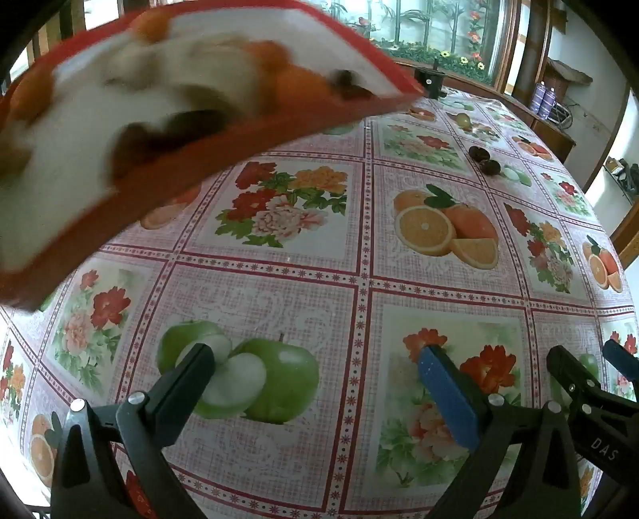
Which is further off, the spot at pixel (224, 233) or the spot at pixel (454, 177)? the spot at pixel (454, 177)
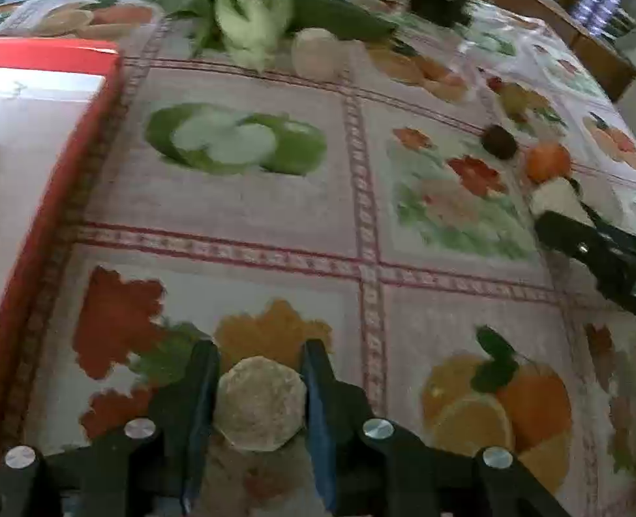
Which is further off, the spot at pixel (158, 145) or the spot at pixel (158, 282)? the spot at pixel (158, 145)
